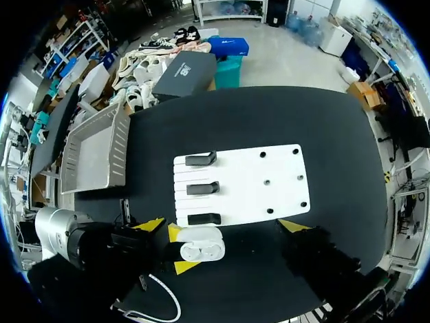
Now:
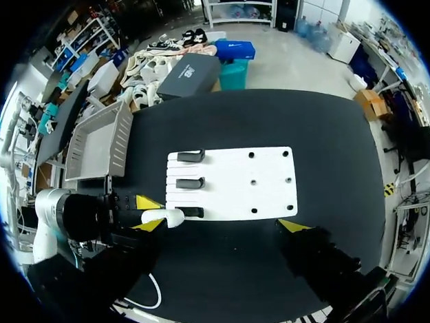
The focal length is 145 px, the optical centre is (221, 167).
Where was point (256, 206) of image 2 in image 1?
[272, 206]
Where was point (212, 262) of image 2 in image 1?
[230, 267]
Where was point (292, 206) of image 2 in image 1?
[305, 203]
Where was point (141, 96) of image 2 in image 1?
[135, 97]
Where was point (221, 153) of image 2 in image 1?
[232, 155]
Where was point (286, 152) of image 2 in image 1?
[296, 150]
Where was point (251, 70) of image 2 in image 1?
[243, 67]
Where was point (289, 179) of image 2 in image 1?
[301, 176]
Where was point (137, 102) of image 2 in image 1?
[132, 104]
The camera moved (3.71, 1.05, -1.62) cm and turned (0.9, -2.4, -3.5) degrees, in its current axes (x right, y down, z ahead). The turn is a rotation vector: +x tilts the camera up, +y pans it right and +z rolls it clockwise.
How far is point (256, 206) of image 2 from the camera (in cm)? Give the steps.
Match in image 1: (272, 206)
Lens distortion: small
Corrected for the turn = (272, 206) rotated by (-0.9, 2.4, 3.5) degrees = (277, 212)
Shift in x = 277 - 256 = 21 px
Pixels from centre = 277 - 221 = 56 px
Depth = (focal length * move right - pixels from centre * move ahead) / shift = (145 * 3.71 - 56 * (-1.62)) / 21 = (537.95 - (-90.72)) / 21 = 628.67 / 21 = 29.9 cm
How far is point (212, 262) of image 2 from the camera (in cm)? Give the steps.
Match in image 1: (230, 267)
Lens distortion: too large to triangulate
Estimated depth: about 28.0 cm
